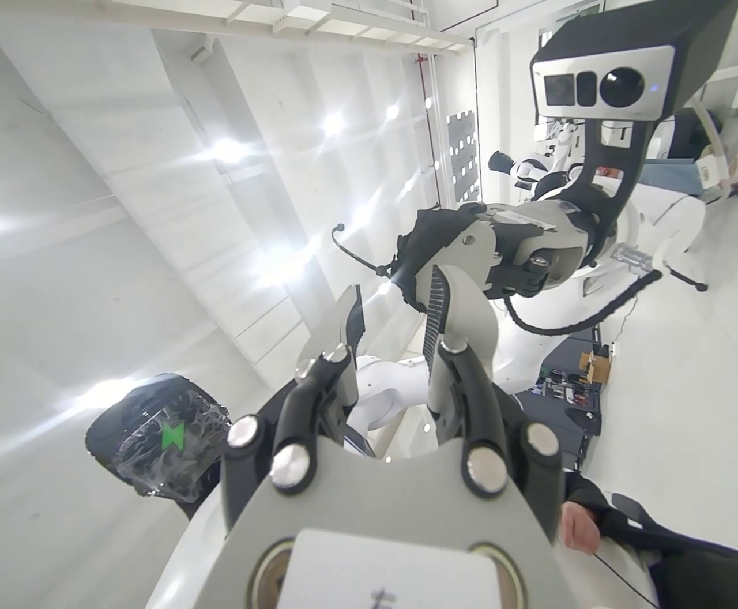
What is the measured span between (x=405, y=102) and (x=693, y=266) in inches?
205.95

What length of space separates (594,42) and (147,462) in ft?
2.266

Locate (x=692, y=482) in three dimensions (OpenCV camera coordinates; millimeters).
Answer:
(1920, 1262, 1620)

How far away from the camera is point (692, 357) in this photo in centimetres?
191.1

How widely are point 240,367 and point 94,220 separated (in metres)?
2.435

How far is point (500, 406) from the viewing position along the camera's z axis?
75mm

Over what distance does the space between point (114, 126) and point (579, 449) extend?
719.1 centimetres

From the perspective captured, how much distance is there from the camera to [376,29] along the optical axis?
14.512 ft

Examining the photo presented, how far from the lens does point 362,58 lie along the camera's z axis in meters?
4.557

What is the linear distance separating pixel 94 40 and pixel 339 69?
3.047m

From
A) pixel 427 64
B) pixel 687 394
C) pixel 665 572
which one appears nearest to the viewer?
pixel 665 572

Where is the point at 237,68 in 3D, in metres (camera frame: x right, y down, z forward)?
(-2.040, -2.862, 3.401)

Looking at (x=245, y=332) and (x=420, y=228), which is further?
(x=245, y=332)

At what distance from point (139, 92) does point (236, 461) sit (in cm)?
414.8

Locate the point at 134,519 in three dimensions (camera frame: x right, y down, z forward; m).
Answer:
(-2.610, 2.391, 2.589)

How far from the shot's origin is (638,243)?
189mm

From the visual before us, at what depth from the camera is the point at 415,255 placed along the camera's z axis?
140 mm

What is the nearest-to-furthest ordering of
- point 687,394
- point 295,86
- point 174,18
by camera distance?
point 687,394, point 174,18, point 295,86

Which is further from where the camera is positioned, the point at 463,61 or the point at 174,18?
the point at 463,61

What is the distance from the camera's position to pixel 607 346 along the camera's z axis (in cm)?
381.3

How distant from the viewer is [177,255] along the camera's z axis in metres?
3.051

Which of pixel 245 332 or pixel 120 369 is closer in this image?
pixel 120 369

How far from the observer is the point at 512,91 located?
16.326ft
